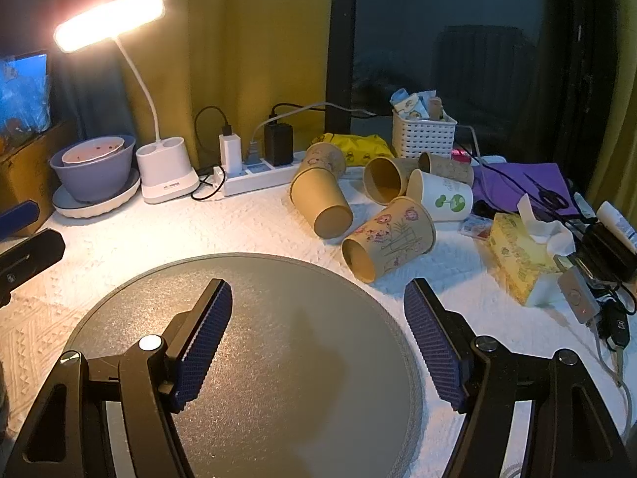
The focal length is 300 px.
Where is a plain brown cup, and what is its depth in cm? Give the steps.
Location: (321, 194)
Edges: (304, 170), (337, 236)
Size in pixels = sqrt((337 - 304)**2 + (236 - 170)**2) = 74 px
Real size ~ 9.8 cm
Depth = focal length * real size / size in pixels = 300 * 9.8 / 74 = 39.7 cm
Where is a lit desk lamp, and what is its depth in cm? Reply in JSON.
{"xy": [109, 22], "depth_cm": 26.2}
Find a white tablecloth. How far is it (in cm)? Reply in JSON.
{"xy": [248, 219], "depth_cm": 42.2}
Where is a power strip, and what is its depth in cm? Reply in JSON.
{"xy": [262, 172], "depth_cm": 49.8}
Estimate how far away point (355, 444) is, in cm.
15.8
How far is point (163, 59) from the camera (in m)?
0.408
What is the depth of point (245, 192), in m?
0.492
